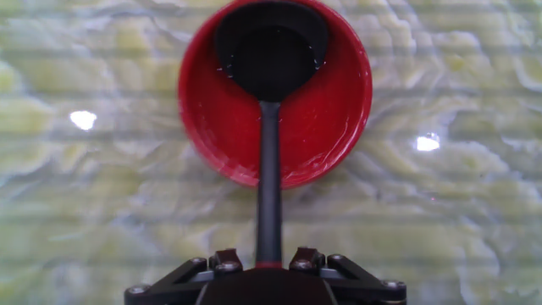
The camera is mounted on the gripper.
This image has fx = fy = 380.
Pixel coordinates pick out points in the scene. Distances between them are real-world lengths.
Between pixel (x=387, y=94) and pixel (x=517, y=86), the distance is twelve centimetres.
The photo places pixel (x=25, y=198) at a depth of thirty-eight centimetres.
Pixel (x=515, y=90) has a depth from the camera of thirty-six centimetres.
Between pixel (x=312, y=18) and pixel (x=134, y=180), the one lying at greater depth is pixel (x=134, y=180).
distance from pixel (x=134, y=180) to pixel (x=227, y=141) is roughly eleven centimetres
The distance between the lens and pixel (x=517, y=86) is thirty-six centimetres.
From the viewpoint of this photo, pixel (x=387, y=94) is thirty-seven centimetres away.
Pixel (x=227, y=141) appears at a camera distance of thirty-four centimetres.
